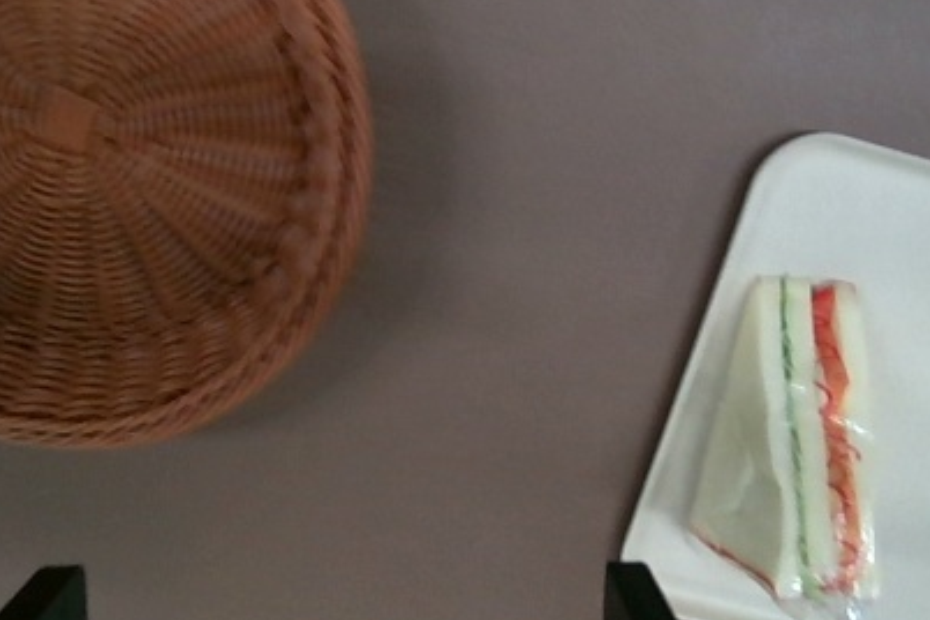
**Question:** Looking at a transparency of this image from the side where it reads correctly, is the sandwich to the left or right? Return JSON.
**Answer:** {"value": "right"}

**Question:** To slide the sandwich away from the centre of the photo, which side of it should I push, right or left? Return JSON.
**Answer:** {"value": "left"}

